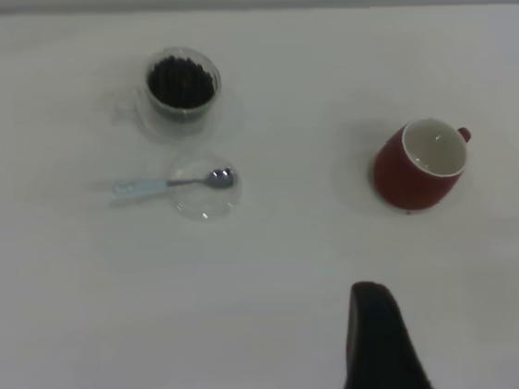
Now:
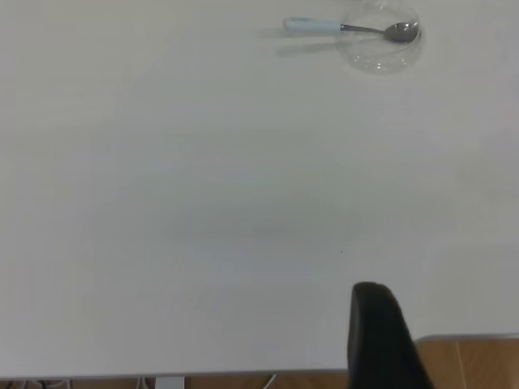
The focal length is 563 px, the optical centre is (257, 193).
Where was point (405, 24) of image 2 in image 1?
[222, 171]
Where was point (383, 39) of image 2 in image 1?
[206, 185]
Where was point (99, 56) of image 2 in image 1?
out of view
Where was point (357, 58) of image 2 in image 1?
[184, 207]
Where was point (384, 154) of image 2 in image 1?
[214, 301]
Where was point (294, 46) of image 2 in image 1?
[125, 198]
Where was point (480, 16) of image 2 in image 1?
[286, 158]
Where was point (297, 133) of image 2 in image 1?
[134, 289]
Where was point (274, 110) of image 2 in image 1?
[110, 267]
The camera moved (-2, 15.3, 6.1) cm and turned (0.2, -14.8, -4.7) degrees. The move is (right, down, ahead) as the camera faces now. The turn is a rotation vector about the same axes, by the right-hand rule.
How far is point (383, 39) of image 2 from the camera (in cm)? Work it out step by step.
Match in image 1: (206, 185)
Lens distortion: small
With the camera's turn undone = (206, 185) rotated by (-0.2, 14.8, 4.7) degrees = (353, 189)
Parallax in y = 189 - 39 = 150 px
Pixels from centre = 189 - 193 = -4 px
Depth = (focal length * move down - pixels from centre * move ahead) / parallax = (563 * 15.3 - (-4) * 6.1) / 150 = (8613.9 - (-24.4)) / 150 = 8638.3 / 150 = 57.6 cm
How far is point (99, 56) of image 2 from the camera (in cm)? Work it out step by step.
Match in image 1: out of view, so can't triangulate
Estimated depth ~ 57.8 cm
